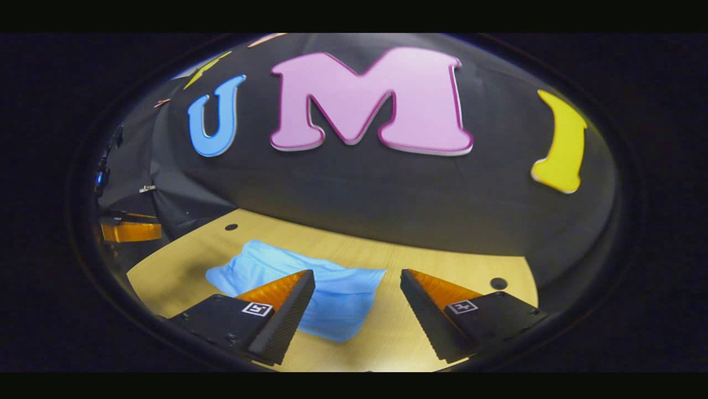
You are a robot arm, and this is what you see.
* **z offset pixel (324, 238) from pixel (328, 121) (metres):** 0.261
* **estimated depth of pixel (239, 156) (metres):** 0.337
* **pixel (328, 121) → pixel (322, 296) length (metres):** 0.372
* **straight-line distance pixel (362, 200) to pixel (324, 238) (metres):** 0.209
